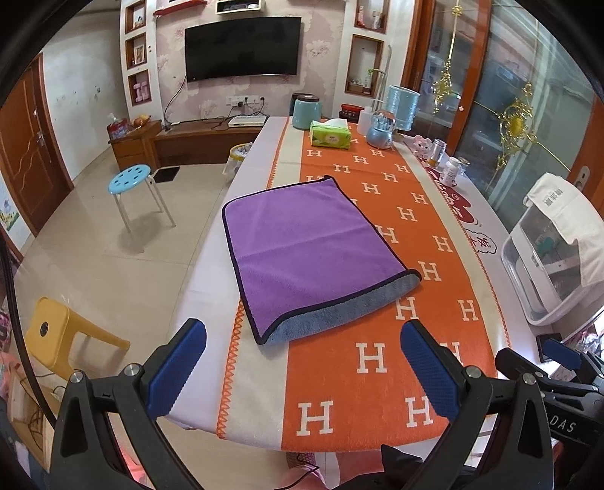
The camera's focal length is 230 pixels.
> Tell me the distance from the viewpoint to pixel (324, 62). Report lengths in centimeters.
159.6
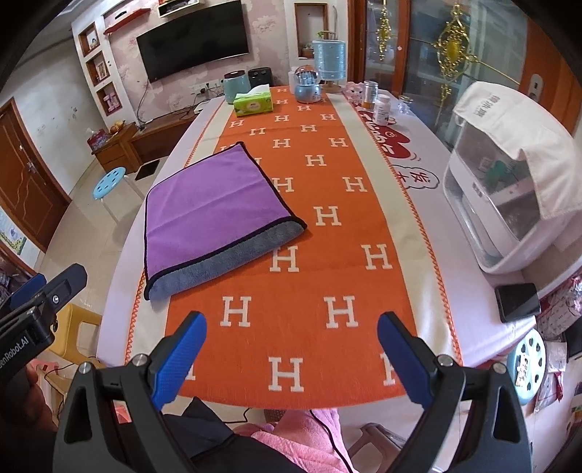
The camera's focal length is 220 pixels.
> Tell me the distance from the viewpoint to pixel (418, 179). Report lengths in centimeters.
44.3
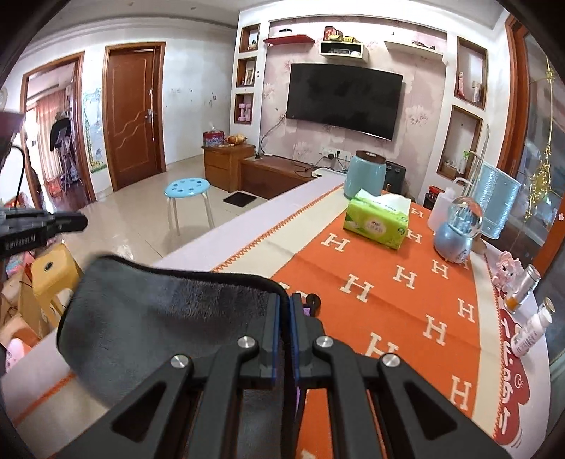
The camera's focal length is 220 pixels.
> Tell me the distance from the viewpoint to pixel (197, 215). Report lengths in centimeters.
188.3
